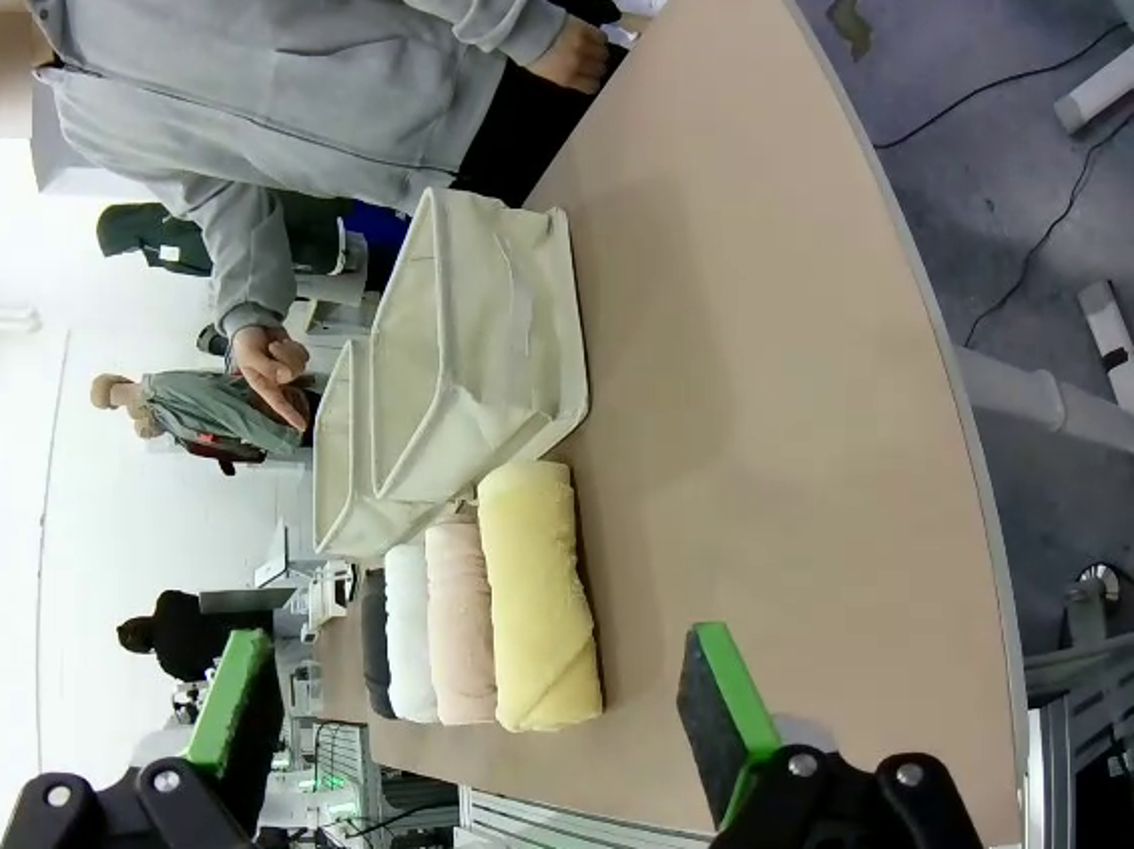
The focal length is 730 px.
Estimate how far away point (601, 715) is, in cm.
54.2
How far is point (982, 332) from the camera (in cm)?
102.3
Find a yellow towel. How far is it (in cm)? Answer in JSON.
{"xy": [542, 593], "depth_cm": 54.5}
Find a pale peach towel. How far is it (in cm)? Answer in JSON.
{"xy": [456, 625], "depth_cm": 69.7}
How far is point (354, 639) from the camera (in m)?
2.255
